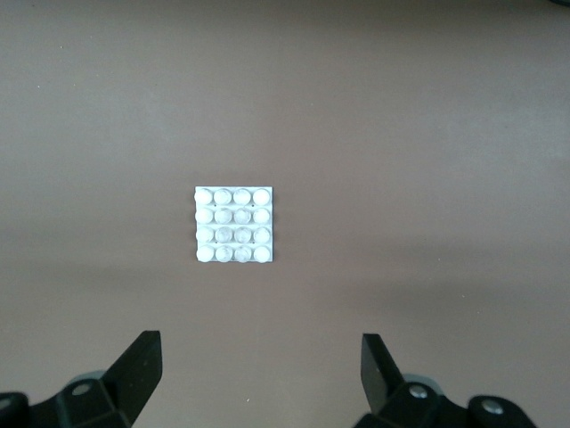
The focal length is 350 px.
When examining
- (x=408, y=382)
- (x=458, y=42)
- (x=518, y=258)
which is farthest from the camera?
(x=518, y=258)

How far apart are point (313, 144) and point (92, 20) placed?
40.6cm

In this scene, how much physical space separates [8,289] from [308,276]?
536mm

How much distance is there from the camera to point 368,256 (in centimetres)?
58.1

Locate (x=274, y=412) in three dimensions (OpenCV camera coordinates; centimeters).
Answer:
(-2.3, 36.0, 62.6)

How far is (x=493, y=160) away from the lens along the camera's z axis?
0.55m

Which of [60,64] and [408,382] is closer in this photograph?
[408,382]

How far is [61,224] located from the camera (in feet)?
1.94

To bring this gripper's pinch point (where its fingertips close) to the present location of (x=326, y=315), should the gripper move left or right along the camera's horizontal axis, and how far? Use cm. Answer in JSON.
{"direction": "right", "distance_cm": 7.9}

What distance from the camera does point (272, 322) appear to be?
1.979 ft

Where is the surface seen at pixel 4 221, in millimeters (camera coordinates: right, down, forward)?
(-493, 11, 595)

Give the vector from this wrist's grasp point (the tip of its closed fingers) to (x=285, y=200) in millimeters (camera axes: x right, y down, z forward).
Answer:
(8, -85, 411)

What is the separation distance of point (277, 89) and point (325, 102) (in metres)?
0.08

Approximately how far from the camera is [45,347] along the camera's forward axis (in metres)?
0.62

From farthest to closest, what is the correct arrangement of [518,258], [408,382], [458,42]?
[518,258]
[458,42]
[408,382]

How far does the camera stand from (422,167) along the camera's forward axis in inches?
21.99

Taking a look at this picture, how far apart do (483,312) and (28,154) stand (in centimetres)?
81.9

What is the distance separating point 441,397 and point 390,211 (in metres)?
0.48

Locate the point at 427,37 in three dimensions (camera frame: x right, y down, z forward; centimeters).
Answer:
(21.9, -27.8, 53.2)

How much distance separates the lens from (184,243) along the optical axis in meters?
0.59

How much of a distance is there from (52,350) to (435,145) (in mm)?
763

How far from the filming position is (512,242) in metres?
0.57

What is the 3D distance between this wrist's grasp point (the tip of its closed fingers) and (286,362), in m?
0.49

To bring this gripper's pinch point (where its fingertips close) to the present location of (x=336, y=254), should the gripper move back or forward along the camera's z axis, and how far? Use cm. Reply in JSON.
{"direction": "forward", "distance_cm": 41.9}

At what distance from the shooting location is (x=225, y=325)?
60.7 cm

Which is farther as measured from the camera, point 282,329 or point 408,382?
point 282,329
